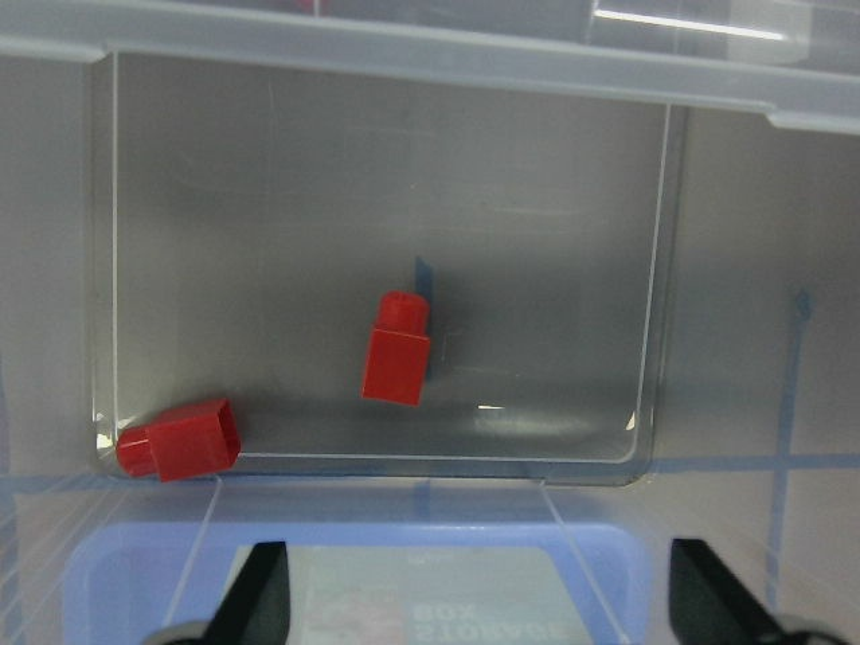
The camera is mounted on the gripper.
<question>how much to nudge the hand left or right for the red block located at [192, 440]
(in centimeters) Tell me briefly.</question>
<answer>From here, 13.6 cm left.</answer>
<question>What's the depth to the red block located at [192, 440] (centimeters)? Tell me briefly.</question>
<answer>Maybe 31.8 cm.</answer>
